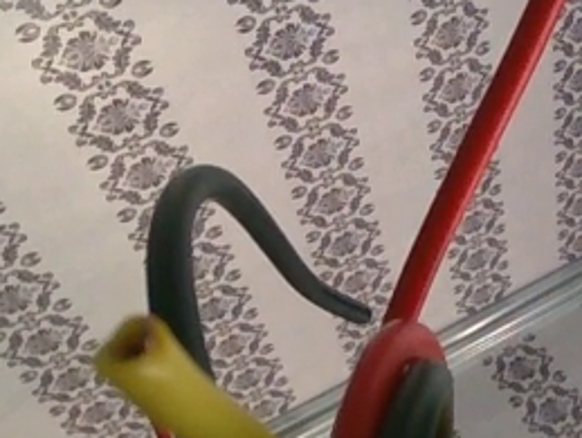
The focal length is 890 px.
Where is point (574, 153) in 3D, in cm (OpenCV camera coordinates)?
(28.9, -6.7, 87.8)

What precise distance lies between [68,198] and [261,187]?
0.157 m

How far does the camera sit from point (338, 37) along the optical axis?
26.30 inches

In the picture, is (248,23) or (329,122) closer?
(248,23)

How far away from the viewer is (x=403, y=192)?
81.2cm

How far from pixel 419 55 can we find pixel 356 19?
0.250ft

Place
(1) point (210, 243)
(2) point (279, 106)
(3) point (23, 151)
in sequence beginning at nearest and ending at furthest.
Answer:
(3) point (23, 151), (2) point (279, 106), (1) point (210, 243)

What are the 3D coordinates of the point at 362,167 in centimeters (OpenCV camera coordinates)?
(6.4, -4.6, 77.1)

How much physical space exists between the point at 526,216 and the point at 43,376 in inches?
19.49

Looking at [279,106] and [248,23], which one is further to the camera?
[279,106]

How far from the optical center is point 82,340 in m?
0.768

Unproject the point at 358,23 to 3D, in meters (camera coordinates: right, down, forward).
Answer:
(0.052, -0.149, 0.668)

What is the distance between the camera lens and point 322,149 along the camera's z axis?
738mm

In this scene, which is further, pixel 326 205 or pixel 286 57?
pixel 326 205

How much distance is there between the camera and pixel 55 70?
1.948ft

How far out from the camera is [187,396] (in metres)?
0.066

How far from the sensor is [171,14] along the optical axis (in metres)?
0.601

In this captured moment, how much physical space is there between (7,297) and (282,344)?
0.923 feet

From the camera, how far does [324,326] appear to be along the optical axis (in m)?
0.892

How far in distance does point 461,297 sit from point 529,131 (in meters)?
0.217

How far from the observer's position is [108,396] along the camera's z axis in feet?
2.732

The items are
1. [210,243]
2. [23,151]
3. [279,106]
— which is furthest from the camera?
[210,243]

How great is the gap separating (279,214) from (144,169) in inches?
5.40
